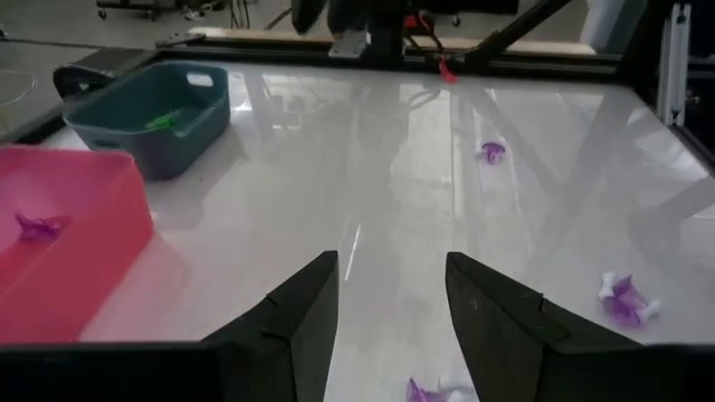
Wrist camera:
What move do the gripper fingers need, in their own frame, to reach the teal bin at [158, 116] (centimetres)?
Left by 25.2 cm / up by 0.8 cm / forward by 33.9 cm
